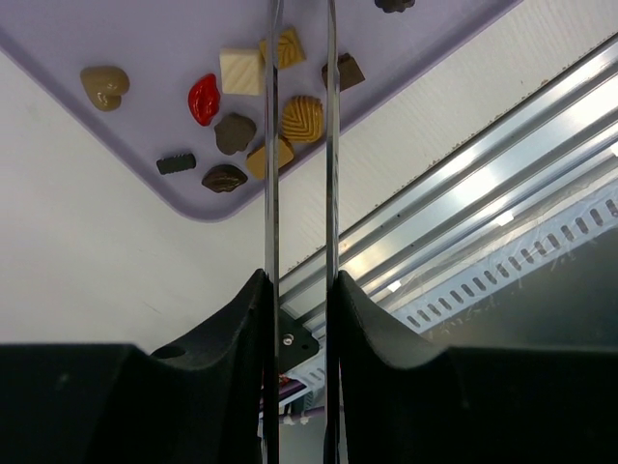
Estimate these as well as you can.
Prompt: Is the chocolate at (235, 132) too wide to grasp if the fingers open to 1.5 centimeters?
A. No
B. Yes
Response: B

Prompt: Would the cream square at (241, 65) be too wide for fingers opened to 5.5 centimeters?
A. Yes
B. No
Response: B

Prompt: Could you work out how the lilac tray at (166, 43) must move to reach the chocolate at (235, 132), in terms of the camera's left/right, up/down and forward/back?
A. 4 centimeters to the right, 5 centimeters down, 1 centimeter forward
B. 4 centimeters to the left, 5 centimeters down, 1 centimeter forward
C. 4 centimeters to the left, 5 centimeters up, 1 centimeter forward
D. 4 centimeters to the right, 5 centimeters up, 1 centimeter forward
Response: A

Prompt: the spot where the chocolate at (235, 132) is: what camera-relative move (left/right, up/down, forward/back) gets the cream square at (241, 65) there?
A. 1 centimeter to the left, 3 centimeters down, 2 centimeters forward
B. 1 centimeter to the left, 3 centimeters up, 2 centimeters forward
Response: A

